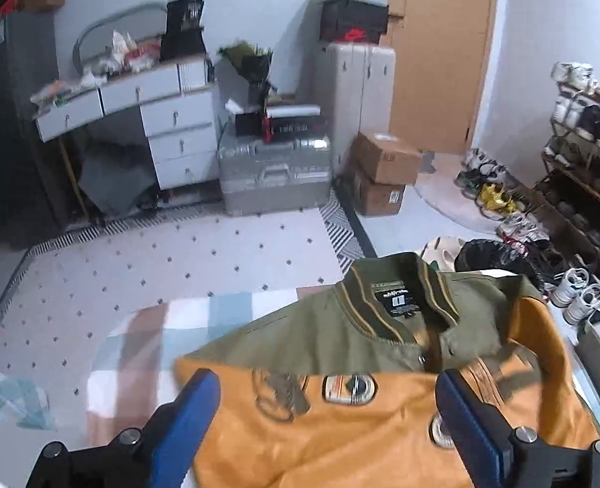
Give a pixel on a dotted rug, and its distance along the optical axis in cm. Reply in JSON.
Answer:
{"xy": [168, 261], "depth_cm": 111.6}

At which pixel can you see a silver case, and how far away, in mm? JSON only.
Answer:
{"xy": [272, 171], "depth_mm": 1224}

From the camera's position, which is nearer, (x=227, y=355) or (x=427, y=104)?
(x=227, y=355)

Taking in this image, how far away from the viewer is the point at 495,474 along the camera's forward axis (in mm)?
48

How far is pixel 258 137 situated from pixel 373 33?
28.73 inches

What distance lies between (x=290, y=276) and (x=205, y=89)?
0.910 m

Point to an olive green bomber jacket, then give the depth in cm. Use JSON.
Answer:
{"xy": [347, 331], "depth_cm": 36.8}

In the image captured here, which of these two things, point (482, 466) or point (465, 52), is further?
point (465, 52)

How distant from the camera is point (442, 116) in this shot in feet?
5.867

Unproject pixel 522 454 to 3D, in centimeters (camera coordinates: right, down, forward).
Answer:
(5.6, 5.1, 4.8)

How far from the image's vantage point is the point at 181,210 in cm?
138.3

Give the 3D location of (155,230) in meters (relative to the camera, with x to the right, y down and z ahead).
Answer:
(-0.649, -0.078, 1.277)

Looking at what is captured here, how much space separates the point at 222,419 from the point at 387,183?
1110mm

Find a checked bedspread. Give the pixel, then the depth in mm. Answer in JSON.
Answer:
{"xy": [208, 316], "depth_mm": 404}

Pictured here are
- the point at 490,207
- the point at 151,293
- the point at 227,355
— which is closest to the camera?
the point at 227,355

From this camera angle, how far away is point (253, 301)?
1.393ft

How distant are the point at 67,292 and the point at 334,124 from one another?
136.5cm

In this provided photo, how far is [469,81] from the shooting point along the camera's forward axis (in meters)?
1.618

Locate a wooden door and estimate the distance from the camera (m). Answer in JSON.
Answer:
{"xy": [442, 42], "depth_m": 1.455}

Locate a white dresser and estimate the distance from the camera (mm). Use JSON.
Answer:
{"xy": [148, 111], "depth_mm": 1179}

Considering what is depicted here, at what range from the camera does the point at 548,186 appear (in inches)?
42.79

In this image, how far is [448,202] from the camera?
54.47 inches

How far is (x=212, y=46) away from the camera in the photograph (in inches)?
54.04
